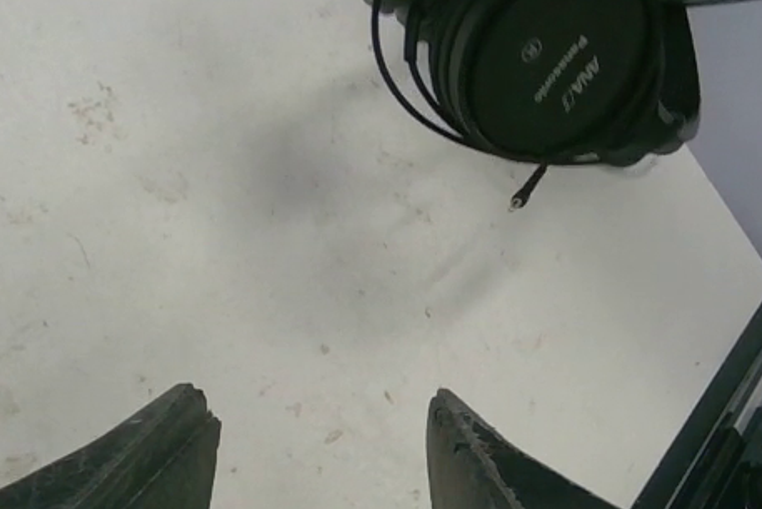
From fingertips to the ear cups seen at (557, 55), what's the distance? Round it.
5 inches

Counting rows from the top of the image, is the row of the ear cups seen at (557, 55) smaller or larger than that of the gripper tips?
smaller

